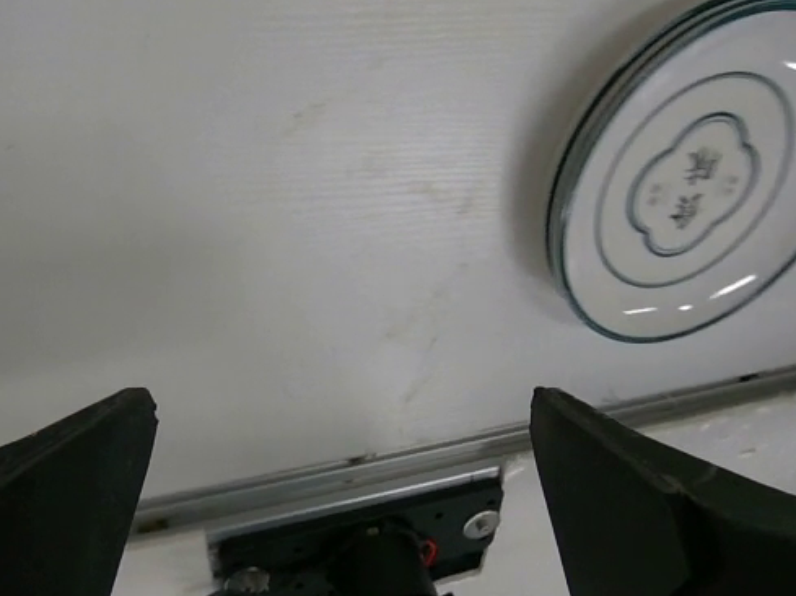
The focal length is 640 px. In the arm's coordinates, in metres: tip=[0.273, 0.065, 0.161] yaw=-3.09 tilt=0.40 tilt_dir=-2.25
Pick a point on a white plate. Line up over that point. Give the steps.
White plate: pixel (718, 168)
Going straight down, the gripper lands at: (250, 177)
Error right in the image ≈ 0.246 m
Error up in the image ≈ -0.021 m
Image right, in the arm's axes = (cos(yaw), sin(yaw)) = (cos(-3.09), sin(-3.09)) = (-0.999, -0.052)
Image up, in the arm's axes = (-sin(yaw), cos(yaw)) = (0.052, -0.999)
Move = error right × image right + error up × image up = 0.246 × (-0.999, -0.052) + (-0.021) × (0.052, -0.999) = (-0.247, 0.008) m
New position = tip + move = (0.273, 0.065) + (-0.247, 0.008) = (0.026, 0.073) m
Distance to move = √((-0.247)² + 0.008²) = 0.247 m
Lined up before moving (within 0.02 m)? 0.247 ≥ 0.02, so no
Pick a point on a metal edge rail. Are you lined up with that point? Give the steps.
Metal edge rail: pixel (189, 510)
Going straight down, the gripper lands at: (250, 177)
Error right in the image ≈ -0.056 m
Error up in the image ≈ -0.201 m
Image right, in the arm's axes = (cos(yaw), sin(yaw)) = (cos(-3.09), sin(-3.09)) = (-0.999, -0.052)
Image up, in the arm's axes = (-sin(yaw), cos(yaw)) = (0.052, -0.999)
Move = error right × image right + error up × image up = -0.056 × (-0.999, -0.052) + (-0.201) × (0.052, -0.999) = (0.045, 0.204) m
New position = tip + move = (0.273, 0.065) + (0.045, 0.204) = (0.318, 0.269) m
Distance to move = √(0.045² + 0.204²) = 0.209 m
Lined up (within 0.02 m)? 0.209 ≥ 0.02, so no
